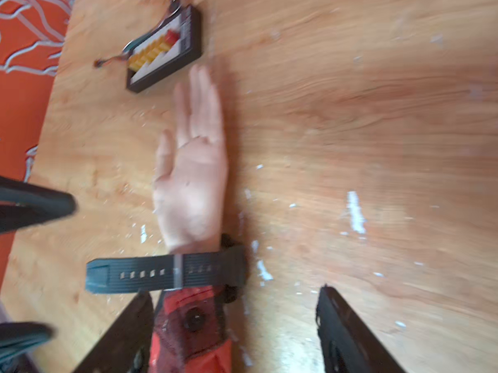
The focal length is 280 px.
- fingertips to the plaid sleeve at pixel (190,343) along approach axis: 5 centimeters
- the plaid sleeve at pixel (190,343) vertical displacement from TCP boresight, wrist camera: 11 centimeters down
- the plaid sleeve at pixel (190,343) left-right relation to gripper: Left
